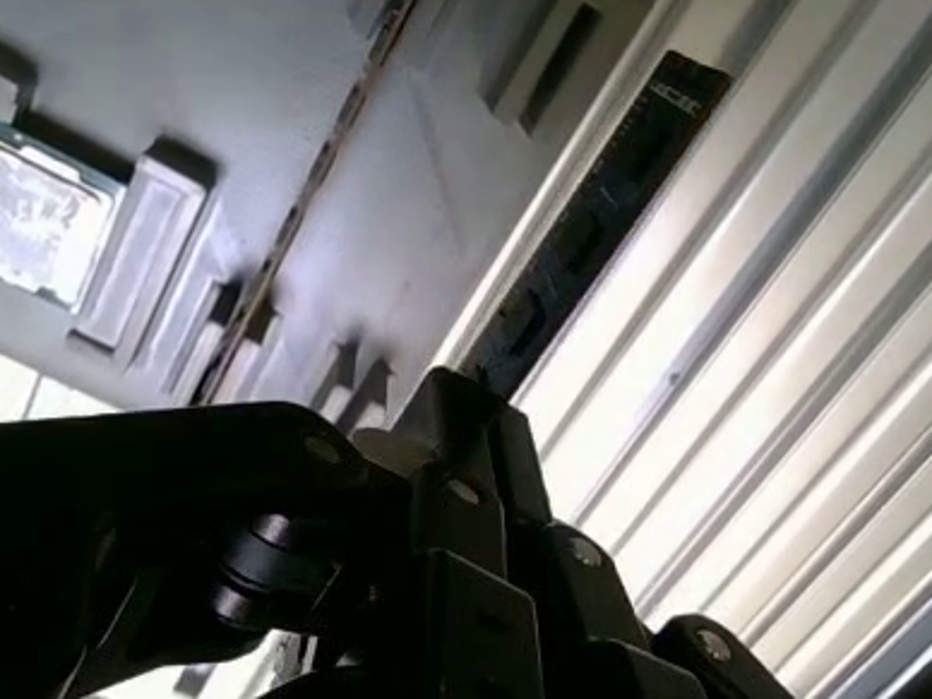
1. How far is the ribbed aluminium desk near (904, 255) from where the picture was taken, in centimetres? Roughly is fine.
26 cm
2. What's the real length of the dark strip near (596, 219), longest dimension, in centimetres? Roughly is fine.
6 cm
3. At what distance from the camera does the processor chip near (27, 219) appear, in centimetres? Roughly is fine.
23 cm
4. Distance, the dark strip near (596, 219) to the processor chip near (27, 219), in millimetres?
153 mm
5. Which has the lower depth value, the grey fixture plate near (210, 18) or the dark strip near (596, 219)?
the dark strip
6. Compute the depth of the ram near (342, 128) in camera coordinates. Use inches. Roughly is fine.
9 in
